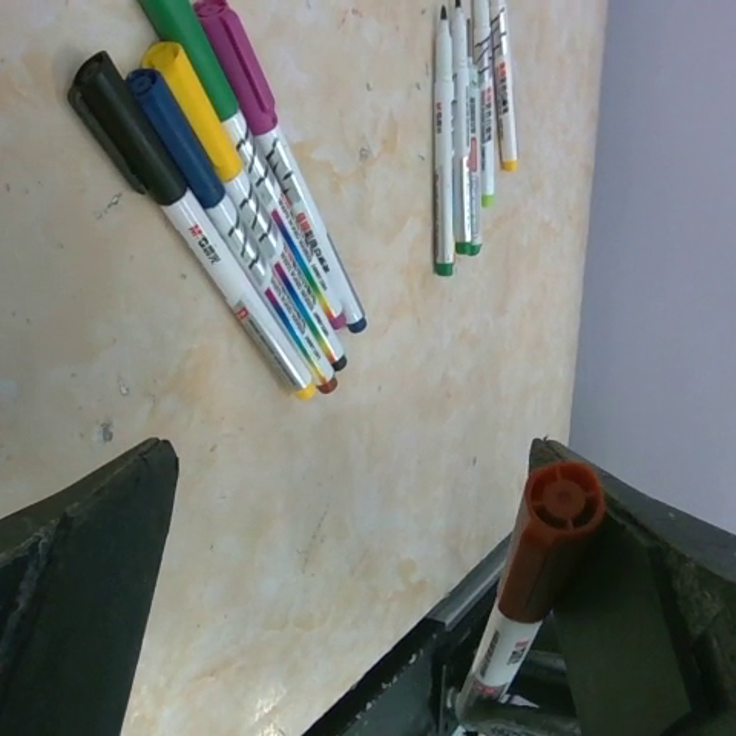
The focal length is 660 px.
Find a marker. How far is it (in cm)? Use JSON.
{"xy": [101, 100], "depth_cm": 16.6}
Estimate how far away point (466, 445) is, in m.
0.441
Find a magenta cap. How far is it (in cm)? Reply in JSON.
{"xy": [223, 29], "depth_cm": 19.5}
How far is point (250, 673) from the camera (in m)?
0.265
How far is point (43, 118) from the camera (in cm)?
16.2
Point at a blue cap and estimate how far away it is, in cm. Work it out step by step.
Location: (151, 92)
Edge pixels: (138, 70), (217, 201)
Size in pixels = √((217 - 138)² + (201 - 70)²) = 153 px
True size ≈ 4.1 cm
Depth = focal length × true size / size in pixels = 660 × 4.1 / 153 = 17.7 cm
